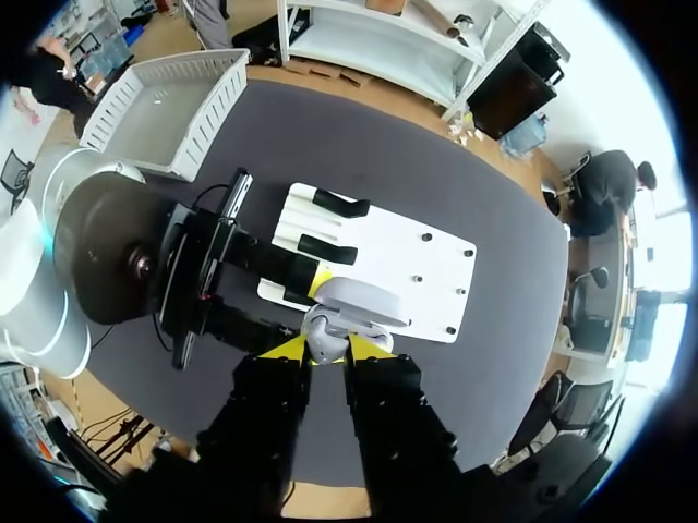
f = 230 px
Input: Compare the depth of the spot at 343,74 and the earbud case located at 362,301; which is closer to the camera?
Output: earbud case located at 362,301
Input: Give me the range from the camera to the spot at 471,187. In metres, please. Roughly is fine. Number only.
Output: 0.34
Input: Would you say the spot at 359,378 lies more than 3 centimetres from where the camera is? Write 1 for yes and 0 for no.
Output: 1
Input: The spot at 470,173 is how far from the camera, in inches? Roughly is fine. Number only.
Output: 14
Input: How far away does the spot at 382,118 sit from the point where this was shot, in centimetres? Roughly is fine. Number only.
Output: 33
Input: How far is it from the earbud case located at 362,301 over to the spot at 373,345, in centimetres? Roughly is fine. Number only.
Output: 2
